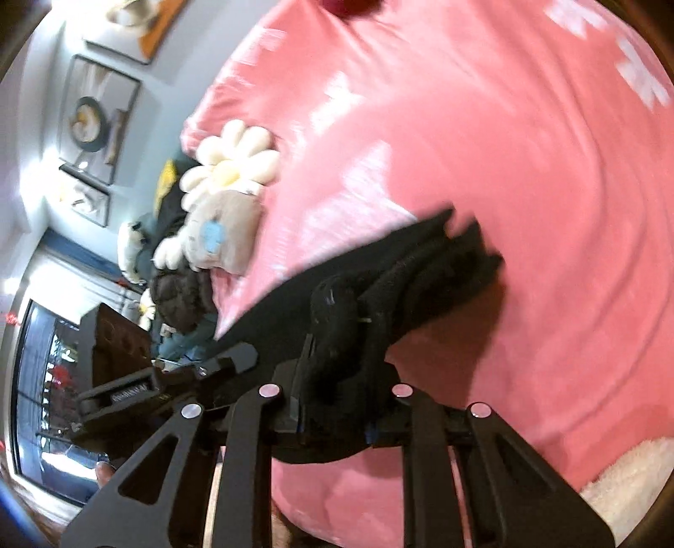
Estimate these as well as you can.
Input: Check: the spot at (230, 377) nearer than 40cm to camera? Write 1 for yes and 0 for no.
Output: 1
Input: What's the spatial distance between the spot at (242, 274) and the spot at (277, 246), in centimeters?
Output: 29.8cm.
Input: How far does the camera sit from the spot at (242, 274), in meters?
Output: 0.837m.
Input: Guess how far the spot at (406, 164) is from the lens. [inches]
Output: 14.6in.
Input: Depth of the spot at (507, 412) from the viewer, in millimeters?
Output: 155mm.
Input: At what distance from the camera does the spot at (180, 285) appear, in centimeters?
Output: 99.9cm.
